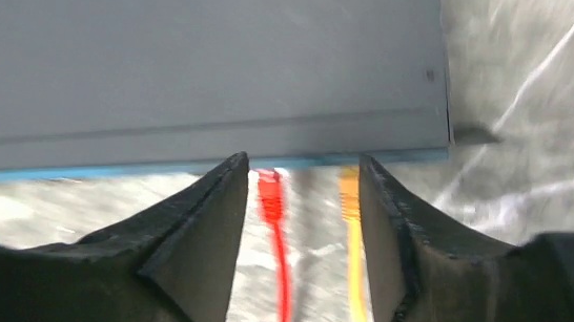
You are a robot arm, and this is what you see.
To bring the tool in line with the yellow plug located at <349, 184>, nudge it right.
